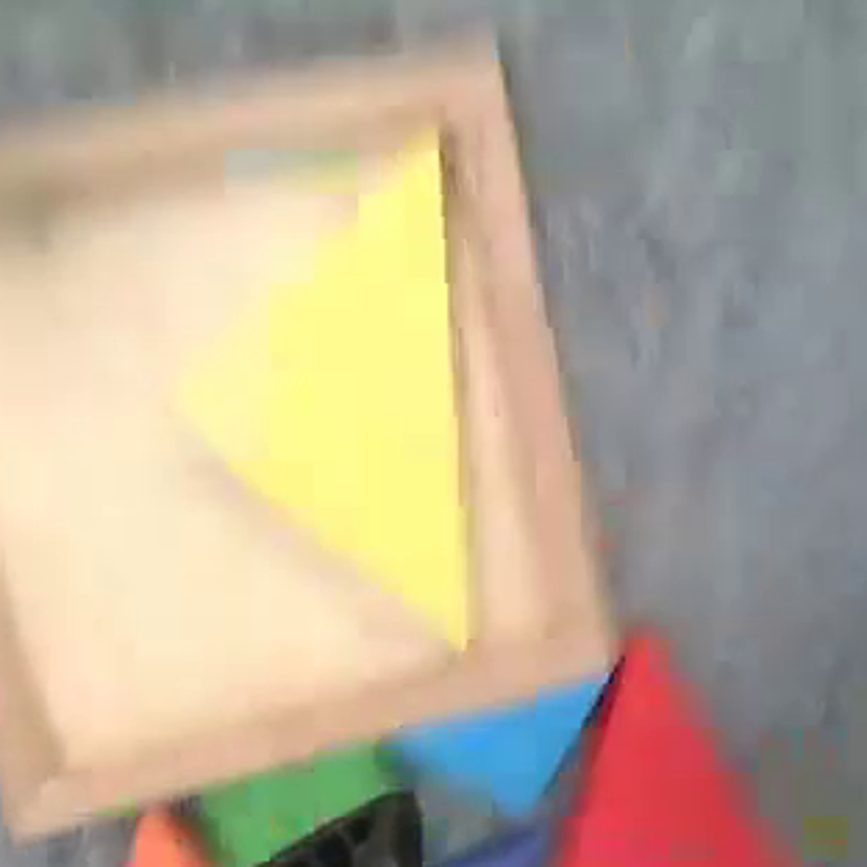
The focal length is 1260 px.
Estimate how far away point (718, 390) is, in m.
0.259
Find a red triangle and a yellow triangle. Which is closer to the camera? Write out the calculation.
Red triangle: at (673, 821), depth: about 27.3 cm
Yellow triangle: at (348, 420), depth: about 23.4 cm
Depths: 23.4 < 27.3
Closer to the camera: yellow triangle
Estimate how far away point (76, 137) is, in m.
0.213
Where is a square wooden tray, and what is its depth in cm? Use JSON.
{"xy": [534, 390], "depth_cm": 24.2}
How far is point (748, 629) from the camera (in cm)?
27.5
